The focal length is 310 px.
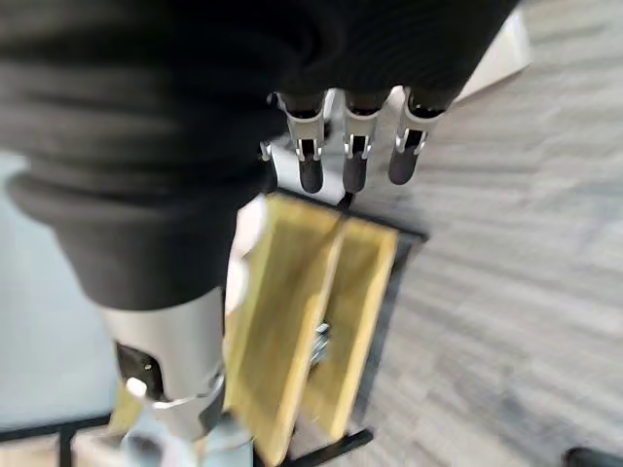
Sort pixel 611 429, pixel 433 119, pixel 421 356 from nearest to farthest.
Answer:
1. pixel 433 119
2. pixel 611 429
3. pixel 421 356

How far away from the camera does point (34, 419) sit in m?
0.519

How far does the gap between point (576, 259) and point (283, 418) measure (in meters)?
0.588

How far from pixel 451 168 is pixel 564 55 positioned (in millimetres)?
268

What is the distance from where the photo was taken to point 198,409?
6.9 cm

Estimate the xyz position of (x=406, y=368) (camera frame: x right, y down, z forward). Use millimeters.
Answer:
(246, 275, 700)

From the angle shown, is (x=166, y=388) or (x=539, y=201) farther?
(x=539, y=201)

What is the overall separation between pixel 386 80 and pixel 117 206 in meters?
0.068

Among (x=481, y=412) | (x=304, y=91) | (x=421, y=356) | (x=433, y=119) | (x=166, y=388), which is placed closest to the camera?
(x=166, y=388)

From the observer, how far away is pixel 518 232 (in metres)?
0.576

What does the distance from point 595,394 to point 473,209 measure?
1.209 ft

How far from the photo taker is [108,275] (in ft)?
0.154

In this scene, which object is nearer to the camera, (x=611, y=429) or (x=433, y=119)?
(x=433, y=119)

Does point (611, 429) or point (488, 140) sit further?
point (488, 140)

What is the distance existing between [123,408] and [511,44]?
39.93 inches

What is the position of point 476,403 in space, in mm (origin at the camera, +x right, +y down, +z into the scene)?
(340, 298, 585)

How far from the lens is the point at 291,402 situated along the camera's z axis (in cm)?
57.8

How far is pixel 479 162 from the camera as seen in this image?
0.645 meters

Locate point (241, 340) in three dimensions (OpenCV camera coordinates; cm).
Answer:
(-13.4, 21.4, 70.8)

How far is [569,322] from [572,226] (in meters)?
0.163

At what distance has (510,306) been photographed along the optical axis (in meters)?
0.569

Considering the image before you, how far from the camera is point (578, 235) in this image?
1.669 feet

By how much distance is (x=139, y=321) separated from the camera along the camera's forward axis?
51 millimetres
